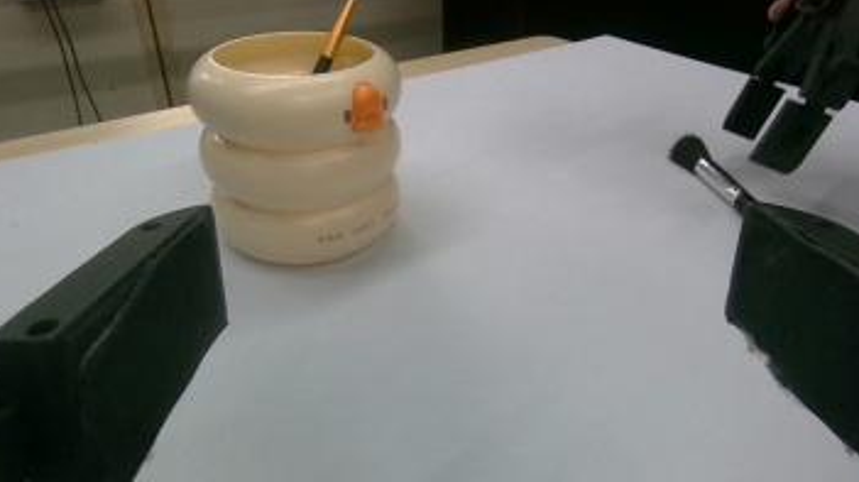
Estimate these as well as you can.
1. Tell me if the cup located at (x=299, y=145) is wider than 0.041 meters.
Yes
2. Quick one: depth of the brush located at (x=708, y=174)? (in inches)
14.0
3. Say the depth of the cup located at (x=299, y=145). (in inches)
9.2
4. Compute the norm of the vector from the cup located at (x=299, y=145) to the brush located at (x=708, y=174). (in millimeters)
276
